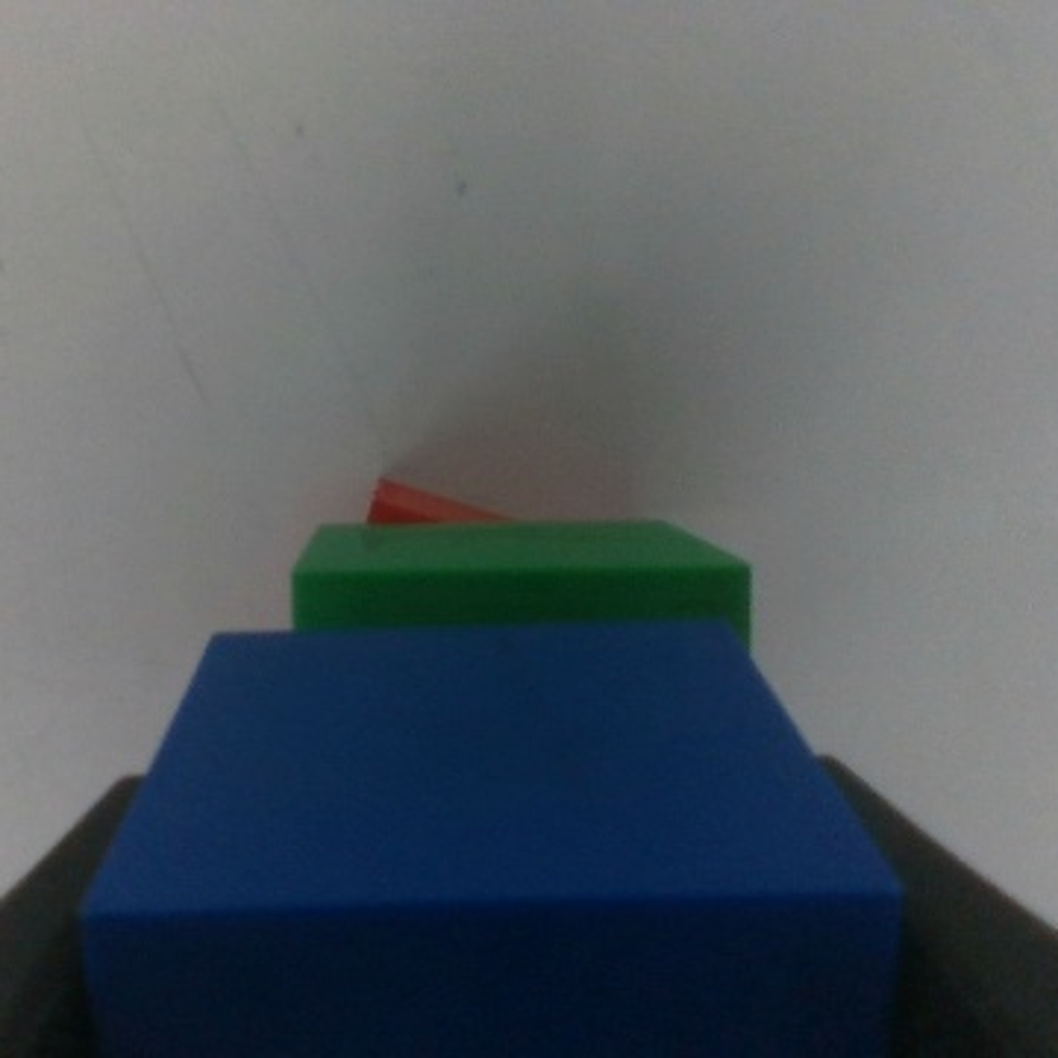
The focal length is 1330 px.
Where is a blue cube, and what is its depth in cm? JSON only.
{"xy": [492, 830], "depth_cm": 9.4}
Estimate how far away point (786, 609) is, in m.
0.24
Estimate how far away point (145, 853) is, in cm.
9.9
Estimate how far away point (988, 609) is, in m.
0.24
